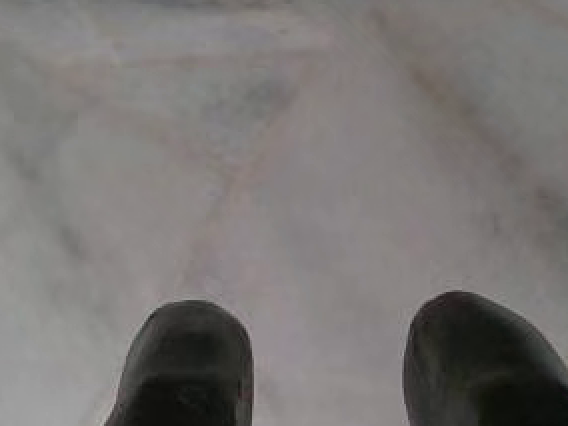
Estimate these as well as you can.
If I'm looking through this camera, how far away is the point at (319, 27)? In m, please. roughly 0.718 m
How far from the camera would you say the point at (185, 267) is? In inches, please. roughly 27.4 in
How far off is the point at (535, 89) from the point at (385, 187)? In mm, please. roughly 146 mm
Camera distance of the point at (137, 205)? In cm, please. roughly 71.3 cm
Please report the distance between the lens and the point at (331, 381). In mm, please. roughly 664 mm
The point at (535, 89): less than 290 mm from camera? no
